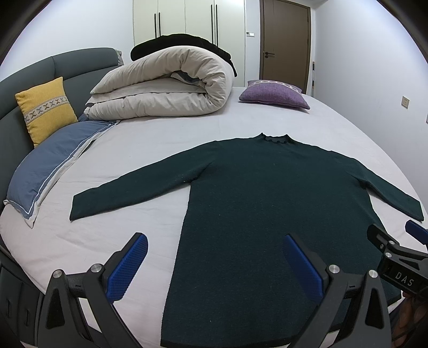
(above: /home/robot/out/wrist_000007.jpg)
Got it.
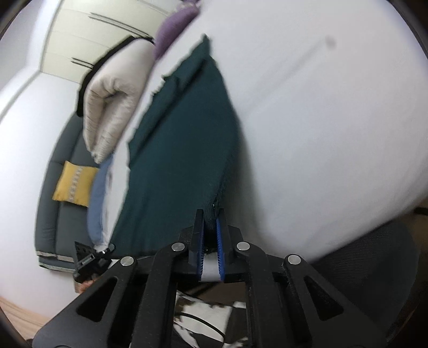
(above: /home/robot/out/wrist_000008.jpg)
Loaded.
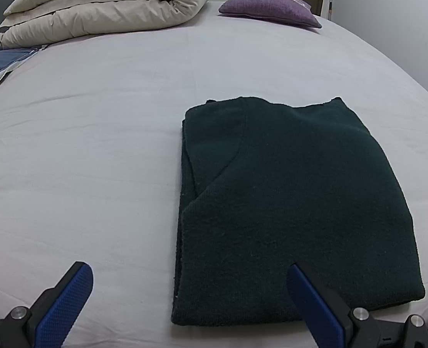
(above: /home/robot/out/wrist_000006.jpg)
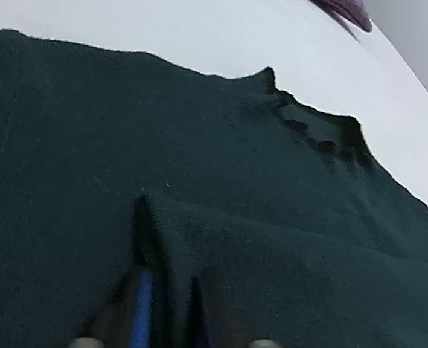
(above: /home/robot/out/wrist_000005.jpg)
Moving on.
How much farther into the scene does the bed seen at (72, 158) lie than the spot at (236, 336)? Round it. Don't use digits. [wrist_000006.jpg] eleven centimetres
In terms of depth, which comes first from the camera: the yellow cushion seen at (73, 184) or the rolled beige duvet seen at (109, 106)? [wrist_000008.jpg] the rolled beige duvet
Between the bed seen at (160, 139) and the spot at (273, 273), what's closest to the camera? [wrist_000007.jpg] the spot at (273, 273)
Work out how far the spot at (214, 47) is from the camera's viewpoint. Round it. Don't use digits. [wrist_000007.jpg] seventy-seven centimetres
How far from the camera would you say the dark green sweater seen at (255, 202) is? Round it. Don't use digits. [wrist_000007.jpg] thirty centimetres
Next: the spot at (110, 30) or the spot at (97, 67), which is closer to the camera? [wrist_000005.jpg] the spot at (97, 67)
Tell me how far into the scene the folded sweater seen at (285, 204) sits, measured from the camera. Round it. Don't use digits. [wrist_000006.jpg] eighteen centimetres
